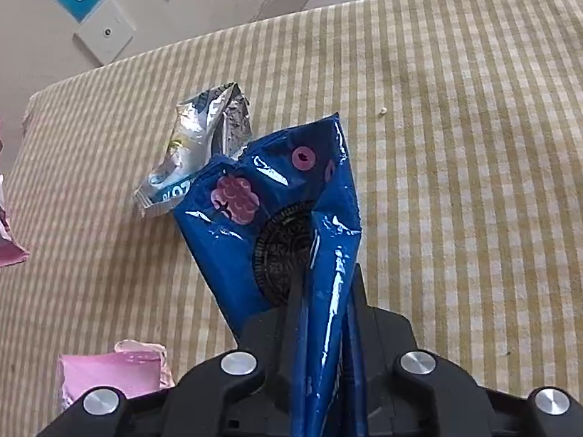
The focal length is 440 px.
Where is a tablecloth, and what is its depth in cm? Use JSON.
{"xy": [534, 191], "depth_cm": 19.0}
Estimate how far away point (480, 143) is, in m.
0.211
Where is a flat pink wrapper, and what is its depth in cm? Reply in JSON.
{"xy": [112, 376], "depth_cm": 13.0}
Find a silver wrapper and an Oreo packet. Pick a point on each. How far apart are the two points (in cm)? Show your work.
Silver wrapper: pixel (201, 141), depth ≈ 23.1 cm
Oreo packet: pixel (285, 233), depth ≈ 12.5 cm
Offset across the image ≈ 6.5 cm
Depth offset = 23.1 − 12.5 = 10.6 cm
Straight-line distance = √(offset across the image² + depth offset²) = √(6.5² + 10.6²) = 12.4 cm
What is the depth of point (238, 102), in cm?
24.6
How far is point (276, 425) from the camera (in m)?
0.065
